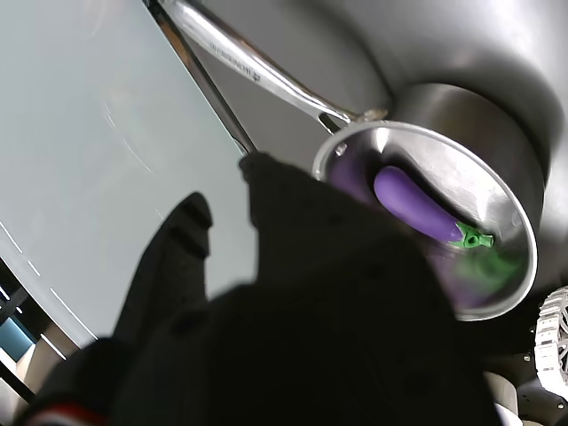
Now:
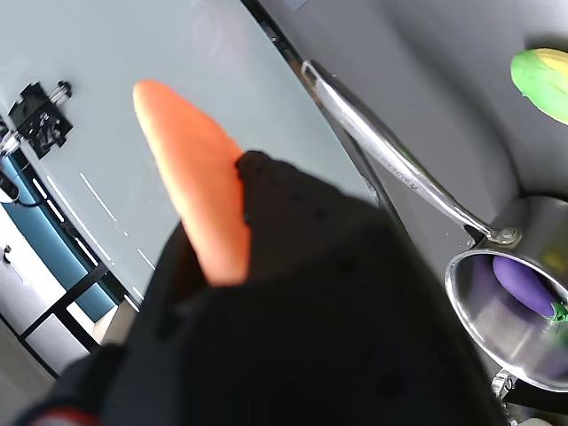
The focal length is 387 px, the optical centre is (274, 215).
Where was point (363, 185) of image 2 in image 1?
[233, 144]
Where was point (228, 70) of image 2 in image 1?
[102, 35]
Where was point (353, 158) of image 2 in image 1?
[222, 117]
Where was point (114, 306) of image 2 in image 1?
[32, 345]
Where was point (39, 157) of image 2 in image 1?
out of view
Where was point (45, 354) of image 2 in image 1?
out of view
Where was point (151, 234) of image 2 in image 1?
[22, 191]
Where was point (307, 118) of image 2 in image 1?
[174, 79]
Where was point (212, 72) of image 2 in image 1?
[88, 37]
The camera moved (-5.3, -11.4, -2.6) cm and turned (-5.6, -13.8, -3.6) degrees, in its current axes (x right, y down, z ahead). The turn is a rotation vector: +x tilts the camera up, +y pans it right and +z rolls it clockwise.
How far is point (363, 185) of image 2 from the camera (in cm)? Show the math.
Match in image 1: (233, 144)
Lens distortion: small
Without the rotation = (233, 144) rotated by (5.6, 13.8, 3.6) degrees = (333, 104)
Shift in y = 104 - 185 = -81 px
Pixels from centre = 104 - 215 = -111 px
Depth = (focal length × move down - pixels from centre × move ahead) / shift = (387 × (-11.4) - (-111) × (-2.6)) / (-81) = (-4411.8 - 288.6) / (-81) = -4700.4 / (-81) = 58.0 cm
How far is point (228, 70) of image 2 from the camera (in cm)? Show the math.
Match in image 1: (102, 35)
Lens distortion: too large to triangulate
Depth by eye ≈ 48.2 cm
